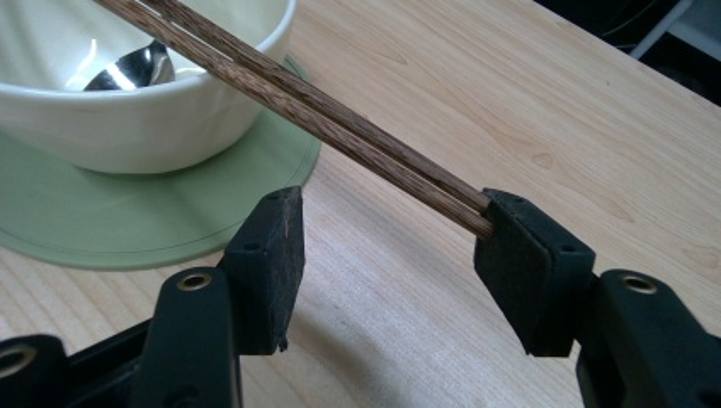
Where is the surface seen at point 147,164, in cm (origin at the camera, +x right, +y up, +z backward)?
(-7.5, 1.4, -12.9)

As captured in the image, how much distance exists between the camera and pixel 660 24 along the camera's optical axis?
1263 millimetres

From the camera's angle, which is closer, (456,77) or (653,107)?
(456,77)

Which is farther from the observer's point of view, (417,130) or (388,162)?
(417,130)

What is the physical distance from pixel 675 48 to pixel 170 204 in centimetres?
184.1

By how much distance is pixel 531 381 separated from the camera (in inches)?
5.72

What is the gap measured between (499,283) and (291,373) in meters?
0.081

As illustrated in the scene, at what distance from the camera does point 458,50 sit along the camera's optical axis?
0.260m

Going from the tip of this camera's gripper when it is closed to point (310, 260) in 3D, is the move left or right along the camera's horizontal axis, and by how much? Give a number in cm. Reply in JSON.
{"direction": "left", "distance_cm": 2.9}

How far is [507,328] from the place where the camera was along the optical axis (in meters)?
0.155

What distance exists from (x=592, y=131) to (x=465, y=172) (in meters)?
0.108

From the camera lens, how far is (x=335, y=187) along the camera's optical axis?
176 mm

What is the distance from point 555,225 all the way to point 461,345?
0.084 metres

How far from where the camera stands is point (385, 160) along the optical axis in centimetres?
8.6

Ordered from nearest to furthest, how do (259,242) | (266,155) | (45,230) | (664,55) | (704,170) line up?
(259,242), (45,230), (266,155), (704,170), (664,55)

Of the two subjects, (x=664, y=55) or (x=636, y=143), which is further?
(x=664, y=55)

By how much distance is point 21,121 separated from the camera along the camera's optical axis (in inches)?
3.91

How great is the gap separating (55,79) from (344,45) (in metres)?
0.152

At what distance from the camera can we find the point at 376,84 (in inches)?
8.77

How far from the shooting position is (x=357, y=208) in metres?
0.173

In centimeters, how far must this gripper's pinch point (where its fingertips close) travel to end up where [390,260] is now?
5.2

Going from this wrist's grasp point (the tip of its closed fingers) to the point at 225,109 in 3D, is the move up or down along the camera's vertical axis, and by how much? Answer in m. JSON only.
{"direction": "up", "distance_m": 0.037}

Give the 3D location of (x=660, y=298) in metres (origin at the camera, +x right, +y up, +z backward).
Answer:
(0.053, -0.017, -0.064)

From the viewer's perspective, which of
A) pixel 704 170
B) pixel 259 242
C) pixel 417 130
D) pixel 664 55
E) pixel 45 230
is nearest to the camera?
pixel 259 242

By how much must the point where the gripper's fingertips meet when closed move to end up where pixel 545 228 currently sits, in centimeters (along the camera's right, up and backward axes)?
(3.1, 0.1, 3.3)

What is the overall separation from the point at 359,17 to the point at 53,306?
0.236m

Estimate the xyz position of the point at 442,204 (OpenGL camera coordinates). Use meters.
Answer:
(0.020, 0.000, -0.089)
